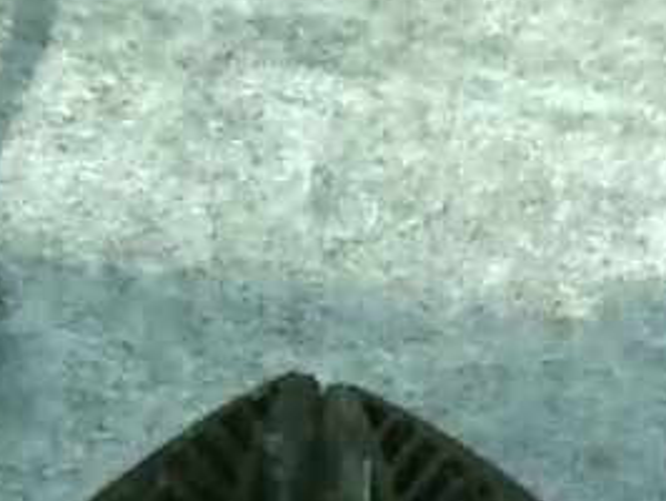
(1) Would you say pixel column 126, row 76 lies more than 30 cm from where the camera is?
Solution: Nope
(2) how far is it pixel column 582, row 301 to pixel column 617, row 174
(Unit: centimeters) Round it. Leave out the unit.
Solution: 2
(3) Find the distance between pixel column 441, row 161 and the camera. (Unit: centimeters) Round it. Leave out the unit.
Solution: 17
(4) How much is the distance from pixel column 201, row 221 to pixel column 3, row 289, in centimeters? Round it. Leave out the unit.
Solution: 3
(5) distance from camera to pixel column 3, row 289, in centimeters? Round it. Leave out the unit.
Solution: 18
